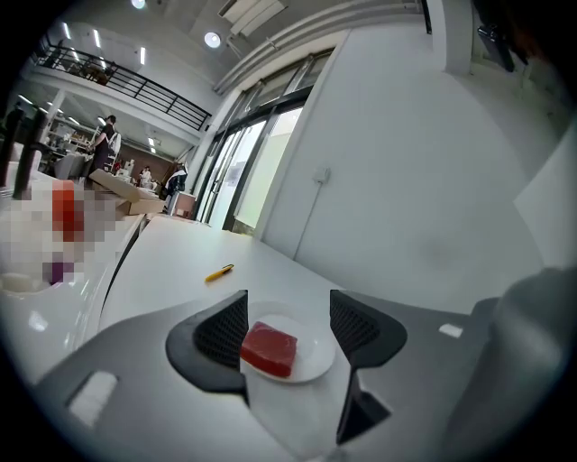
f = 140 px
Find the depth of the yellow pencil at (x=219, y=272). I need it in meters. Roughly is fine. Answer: 0.27 m
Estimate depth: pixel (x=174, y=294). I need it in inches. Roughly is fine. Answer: 6 in
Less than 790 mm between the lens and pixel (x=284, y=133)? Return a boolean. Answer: false
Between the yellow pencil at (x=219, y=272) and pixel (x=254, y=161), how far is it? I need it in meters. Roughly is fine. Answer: 1.80 m
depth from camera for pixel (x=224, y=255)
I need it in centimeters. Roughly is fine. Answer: 41 cm
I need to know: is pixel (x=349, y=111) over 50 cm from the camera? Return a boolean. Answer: true
